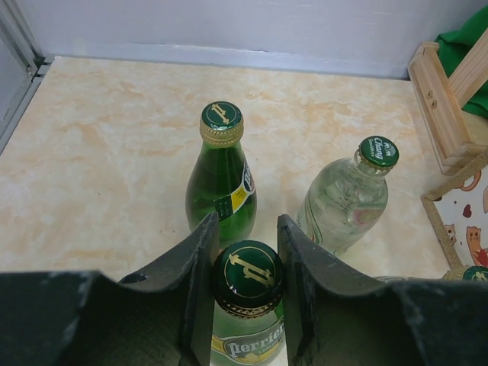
<question>Quick one: the point at x=45, y=136 nearer the lens than the Perrier bottle @ x=247, y=278?</question>
<answer>No.</answer>
<question>What's the camera's distance to the point at x=5, y=134?</question>
<answer>40.7 centimeters.</answer>
<question>I'd like the distance from the camera to the point at x=99, y=247.</question>
<answer>32.2 centimeters.</answer>
<question>What distance is the point at x=94, y=43 from the camera at?</question>
<answer>50.1 centimeters.</answer>
<question>What is the depth value of the point at x=358, y=63?</question>
<answer>53.0 centimeters.</answer>
<question>What depth does the camera see the point at x=437, y=16 at?</question>
<answer>46.5 centimeters.</answer>
<question>Give me the depth of the point at x=126, y=93.</question>
<answer>44.6 centimeters.</answer>
